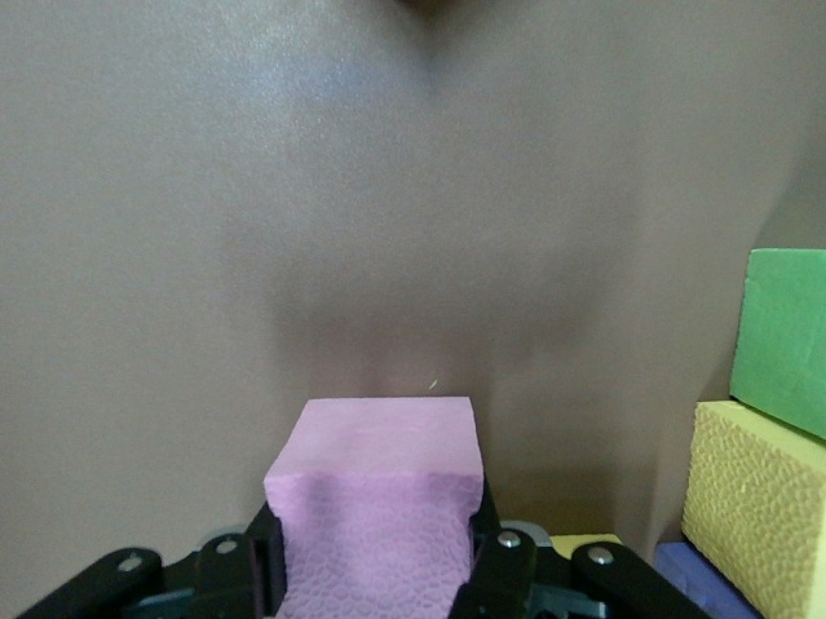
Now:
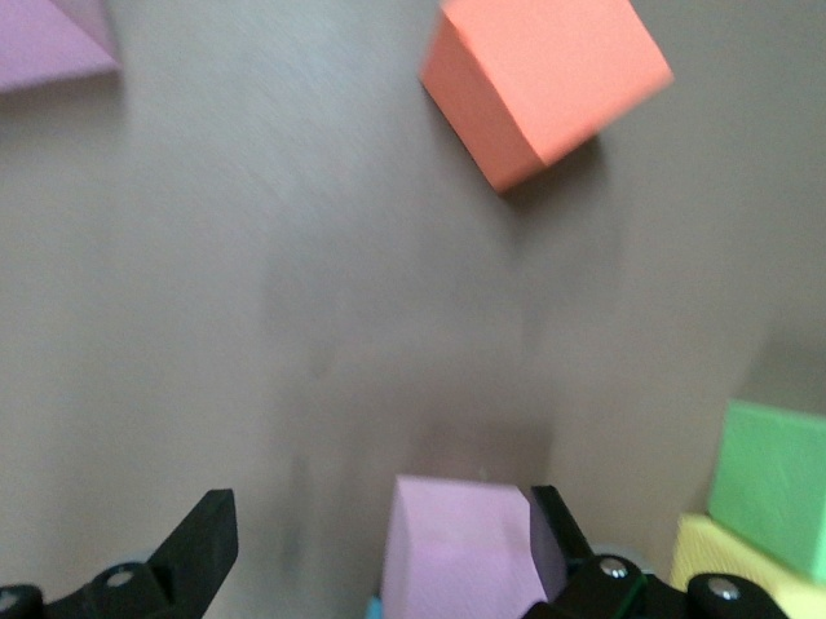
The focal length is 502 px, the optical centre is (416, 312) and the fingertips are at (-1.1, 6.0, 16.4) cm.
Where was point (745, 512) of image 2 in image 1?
[779, 387]
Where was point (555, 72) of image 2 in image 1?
out of view
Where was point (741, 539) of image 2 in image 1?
[776, 423]
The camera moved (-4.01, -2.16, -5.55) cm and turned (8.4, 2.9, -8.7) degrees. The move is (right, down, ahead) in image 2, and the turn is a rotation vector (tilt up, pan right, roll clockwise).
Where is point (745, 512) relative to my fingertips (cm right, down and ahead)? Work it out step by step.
Same point in image 1: (779, 387)
Lens distortion: small
Corrected for the turn = (779, 387) rotated by (-8.4, -2.9, 8.7) degrees = (734, 514)
Shift in x = 734 - 745 = -11 px
Pixels from centre = 734 - 416 = 318 px
Depth = (focal length × move right - pixels from centre × move ahead) / shift = (502 × (-4.01) - 318 × (-5.55)) / (-11) = (-2013.02 - (-1764.9)) / (-11) = -248.12 / (-11) = 22.6 cm
Right of the camera ≈ 15.0 cm
Down from the camera ≈ 9.2 cm
From the fingertips = (right, down, depth) - fingertips = (15.0, 9.2, 22.6) - (-1.1, 6.0, 16.4) = (16.1, 3.2, 6.2) cm
Is that point where the fingertips would close? no
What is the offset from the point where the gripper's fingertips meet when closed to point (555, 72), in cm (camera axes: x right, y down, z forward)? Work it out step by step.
Same point in image 1: out of view, so can't triangulate
Depth ≈ 17.1 cm
Right of the camera = (x - centre x) × depth / focal length = (555 - 416) × 17.1 / 502 = 4.7 cm
Down from the camera = (y - centre y) × depth / focal length = (72 - 312) × 17.1 / 502 = -8.2 cm
From the fingertips = (right, down, depth) - fingertips = (4.7, -8.2, 17.1) - (-1.1, 6.0, 16.4) = (5.8, -14.2, 0.7) cm
Is that point where the fingertips would close? no
